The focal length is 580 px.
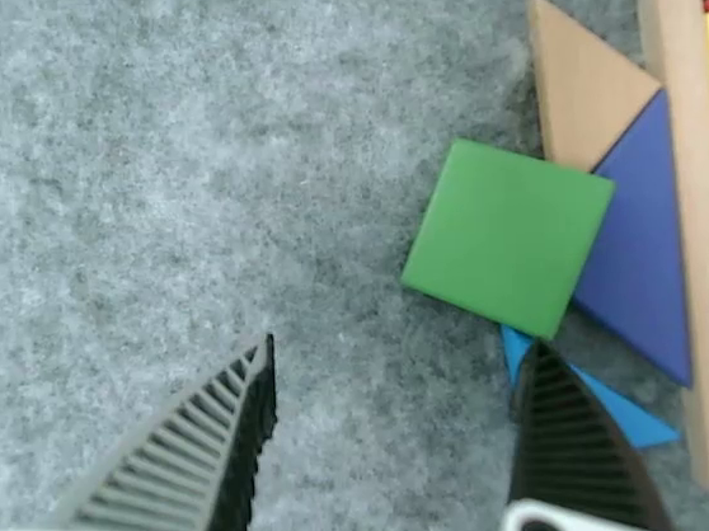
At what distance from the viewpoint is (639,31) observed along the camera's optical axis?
0.443 feet

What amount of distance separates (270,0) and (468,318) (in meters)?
0.087

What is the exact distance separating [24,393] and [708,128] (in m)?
0.171

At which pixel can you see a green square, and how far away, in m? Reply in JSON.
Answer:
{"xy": [510, 238], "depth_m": 0.125}

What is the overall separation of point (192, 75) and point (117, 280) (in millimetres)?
53

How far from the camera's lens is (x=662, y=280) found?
13.0cm

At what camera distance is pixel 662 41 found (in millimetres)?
129

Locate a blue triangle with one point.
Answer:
(615, 405)

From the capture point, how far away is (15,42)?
0.462ft

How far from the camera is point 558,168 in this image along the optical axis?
12.3cm

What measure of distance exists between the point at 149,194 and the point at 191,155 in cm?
1.4

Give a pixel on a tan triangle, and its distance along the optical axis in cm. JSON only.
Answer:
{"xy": [583, 79], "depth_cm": 13.0}

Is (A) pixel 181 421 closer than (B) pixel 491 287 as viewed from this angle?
Yes

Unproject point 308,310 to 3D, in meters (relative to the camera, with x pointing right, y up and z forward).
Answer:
(-0.011, -0.011, 0.139)

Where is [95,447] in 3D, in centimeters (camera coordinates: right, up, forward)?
(-6.5, -4.6, 14.3)

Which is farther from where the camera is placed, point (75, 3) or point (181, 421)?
point (75, 3)

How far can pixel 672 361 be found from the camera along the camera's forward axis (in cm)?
13.1

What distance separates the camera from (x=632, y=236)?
0.129 metres

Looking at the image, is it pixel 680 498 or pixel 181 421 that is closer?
pixel 181 421

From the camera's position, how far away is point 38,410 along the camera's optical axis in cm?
14.3
